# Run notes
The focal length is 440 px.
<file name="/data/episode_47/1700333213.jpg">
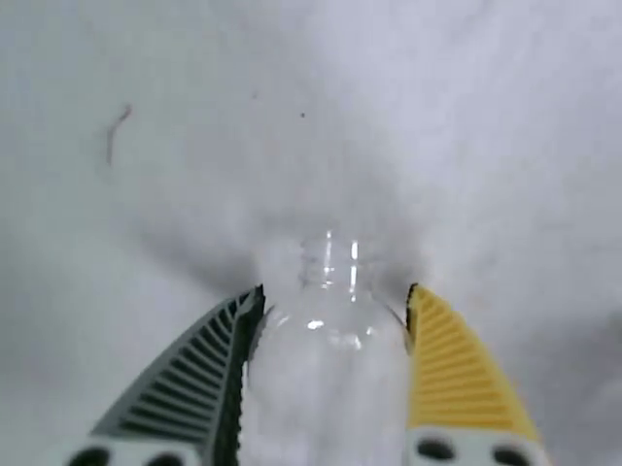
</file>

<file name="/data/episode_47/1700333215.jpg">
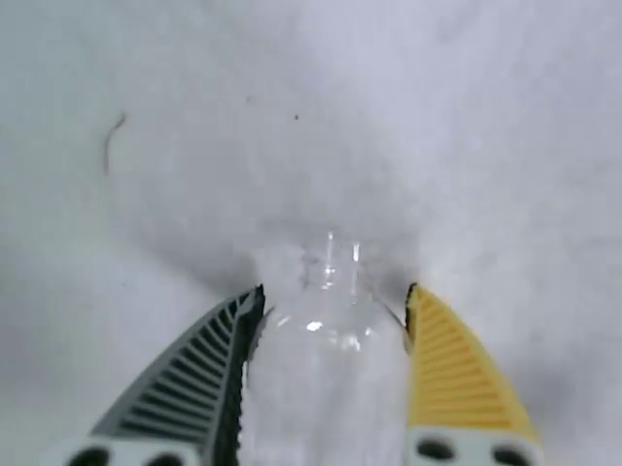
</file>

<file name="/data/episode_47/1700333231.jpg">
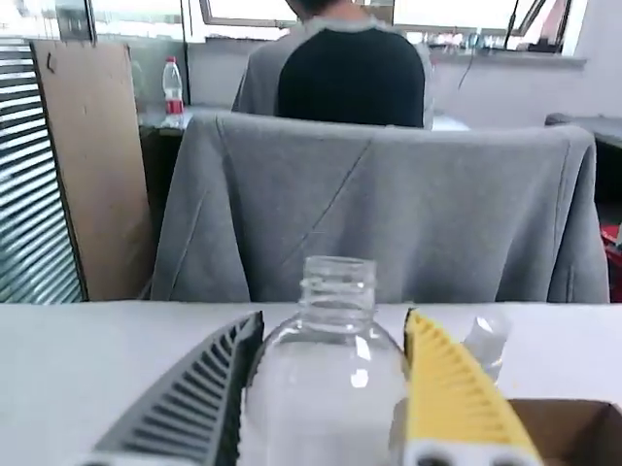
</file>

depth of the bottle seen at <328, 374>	0.10 metres.
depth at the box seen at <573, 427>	0.31 metres.
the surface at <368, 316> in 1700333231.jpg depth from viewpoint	0.12 metres.
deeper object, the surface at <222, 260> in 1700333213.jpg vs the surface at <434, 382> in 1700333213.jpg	The surface at <222, 260> in 1700333213.jpg.
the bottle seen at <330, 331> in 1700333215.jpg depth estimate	0.12 metres.
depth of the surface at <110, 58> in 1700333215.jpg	0.10 metres.
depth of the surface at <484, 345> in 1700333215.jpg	0.13 metres.
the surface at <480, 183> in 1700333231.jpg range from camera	0.47 metres.
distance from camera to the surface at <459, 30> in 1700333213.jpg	0.10 metres.
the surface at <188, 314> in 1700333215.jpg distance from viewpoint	0.13 metres.
